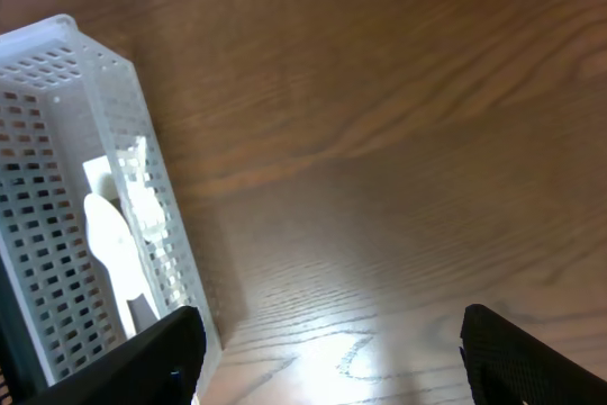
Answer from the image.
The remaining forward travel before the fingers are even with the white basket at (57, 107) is 30.4 cm.
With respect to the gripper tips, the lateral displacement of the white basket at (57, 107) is 27.8 cm left.
